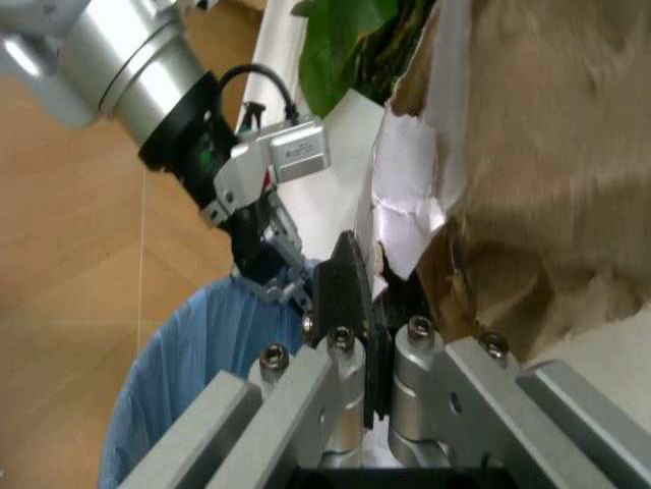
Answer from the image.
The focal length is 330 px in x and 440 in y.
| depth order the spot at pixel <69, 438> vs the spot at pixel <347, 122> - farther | the spot at pixel <347, 122> |
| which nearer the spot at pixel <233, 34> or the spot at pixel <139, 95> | the spot at pixel <139, 95> |
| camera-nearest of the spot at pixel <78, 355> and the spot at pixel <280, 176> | the spot at pixel <280, 176> |
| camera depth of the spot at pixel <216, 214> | 24.7 cm |
